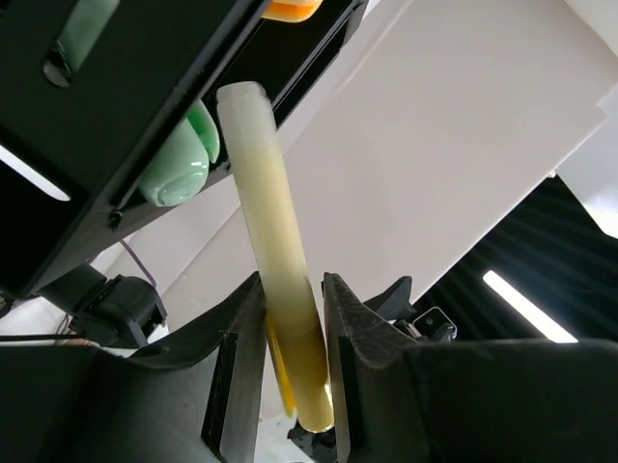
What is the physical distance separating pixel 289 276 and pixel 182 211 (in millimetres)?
703

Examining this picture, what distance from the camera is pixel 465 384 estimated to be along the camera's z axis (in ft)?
0.104

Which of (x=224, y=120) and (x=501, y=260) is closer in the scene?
(x=224, y=120)

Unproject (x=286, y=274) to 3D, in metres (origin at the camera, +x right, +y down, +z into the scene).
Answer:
(-0.008, 0.012, 0.124)

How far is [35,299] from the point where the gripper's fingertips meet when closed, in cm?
55.8

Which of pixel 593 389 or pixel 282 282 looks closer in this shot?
pixel 593 389

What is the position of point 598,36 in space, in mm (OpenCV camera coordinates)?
(494, -346, 646)

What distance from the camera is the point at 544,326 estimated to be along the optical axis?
2552 mm

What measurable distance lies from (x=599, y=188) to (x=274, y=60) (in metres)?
1.331

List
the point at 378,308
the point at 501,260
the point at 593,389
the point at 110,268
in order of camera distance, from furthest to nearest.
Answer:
the point at 501,260 → the point at 110,268 → the point at 378,308 → the point at 593,389

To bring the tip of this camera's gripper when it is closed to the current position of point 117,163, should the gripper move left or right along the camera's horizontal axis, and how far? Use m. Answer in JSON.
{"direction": "left", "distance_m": 0.023}

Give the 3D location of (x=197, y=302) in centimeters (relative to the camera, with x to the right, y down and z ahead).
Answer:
(-26.1, 15.0, 86.3)

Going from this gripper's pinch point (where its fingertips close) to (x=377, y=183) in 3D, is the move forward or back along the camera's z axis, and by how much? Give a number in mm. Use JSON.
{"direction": "forward", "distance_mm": 602}

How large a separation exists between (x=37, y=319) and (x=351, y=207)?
0.578 meters

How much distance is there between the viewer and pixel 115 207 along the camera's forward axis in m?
0.066

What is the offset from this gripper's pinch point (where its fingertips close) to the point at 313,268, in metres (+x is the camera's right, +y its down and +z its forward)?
(0.009, 0.052, 0.661)

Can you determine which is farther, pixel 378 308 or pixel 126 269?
pixel 126 269

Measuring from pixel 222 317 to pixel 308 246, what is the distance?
70.5 cm

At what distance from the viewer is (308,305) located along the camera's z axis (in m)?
0.128

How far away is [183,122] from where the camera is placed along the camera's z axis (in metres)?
0.065

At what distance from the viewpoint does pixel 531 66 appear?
0.671 meters

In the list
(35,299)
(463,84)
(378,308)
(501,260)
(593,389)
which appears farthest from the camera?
(501,260)

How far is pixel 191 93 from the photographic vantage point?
0.188 ft

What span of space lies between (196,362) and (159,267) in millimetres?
828

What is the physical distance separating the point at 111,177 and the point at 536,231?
12.085 feet

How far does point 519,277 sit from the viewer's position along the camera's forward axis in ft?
10.275

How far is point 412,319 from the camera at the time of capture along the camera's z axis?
1.542 ft
